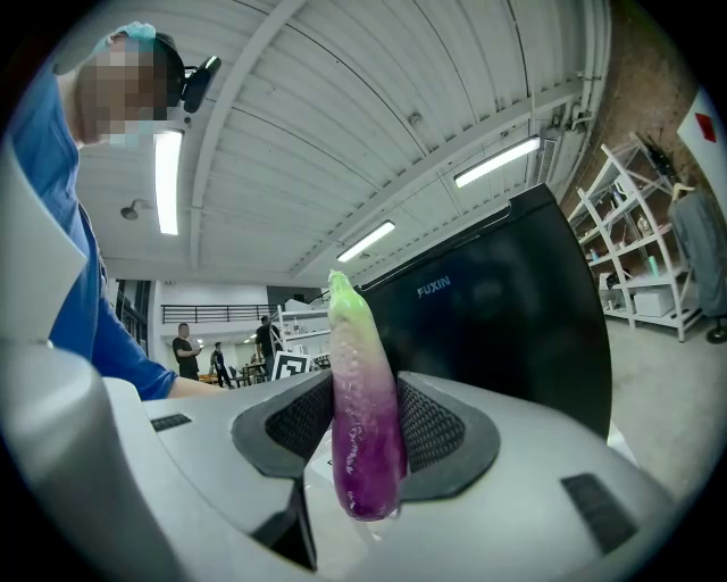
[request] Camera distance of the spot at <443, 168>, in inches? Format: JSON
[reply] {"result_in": 75.8}
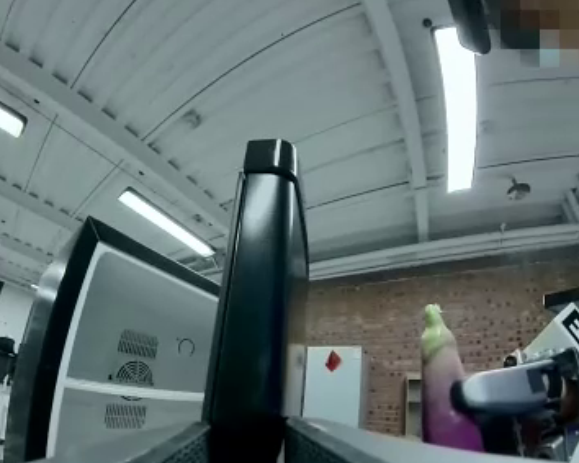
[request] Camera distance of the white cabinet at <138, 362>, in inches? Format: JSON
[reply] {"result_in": 14.7}
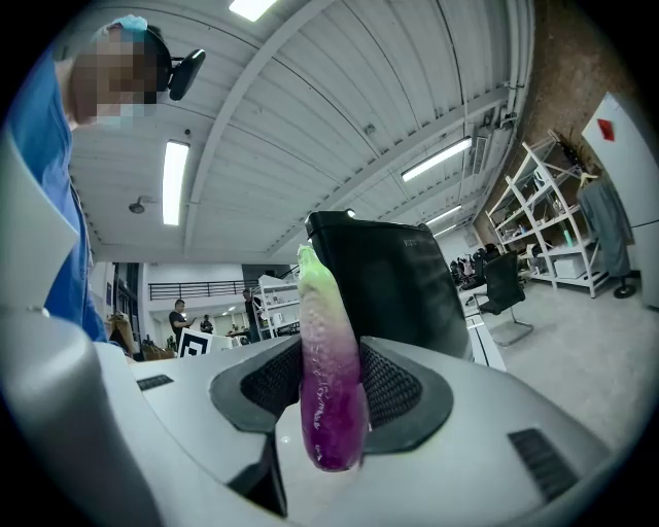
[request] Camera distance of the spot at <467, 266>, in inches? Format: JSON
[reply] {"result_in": 169.4}
